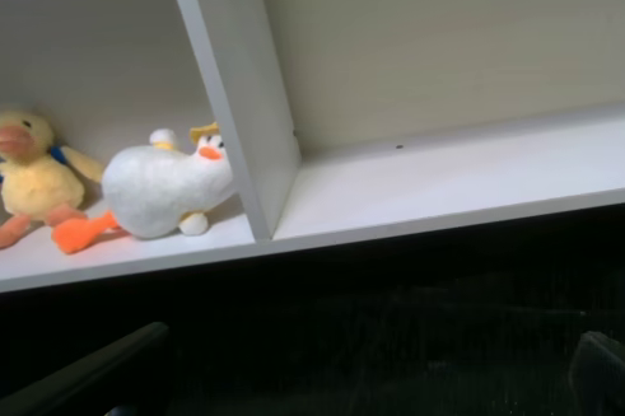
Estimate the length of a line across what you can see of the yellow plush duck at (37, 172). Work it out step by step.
True size ≈ 11.5 cm
Opposite edges: (23, 236), (49, 123)
Size in the image = sqrt((49 - 23)^2 + (236 - 123)^2) = 116 px
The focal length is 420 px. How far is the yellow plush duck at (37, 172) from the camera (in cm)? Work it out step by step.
Depth = focal length * true size / size in the image = 420 * 11.5 / 116 = 41.6 cm
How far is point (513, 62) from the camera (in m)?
0.445
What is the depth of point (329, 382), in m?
0.304
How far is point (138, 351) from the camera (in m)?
0.081
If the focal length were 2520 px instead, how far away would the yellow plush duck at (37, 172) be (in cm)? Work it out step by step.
Depth = focal length * true size / size in the image = 2520 * 11.5 / 116 = 249.8 cm
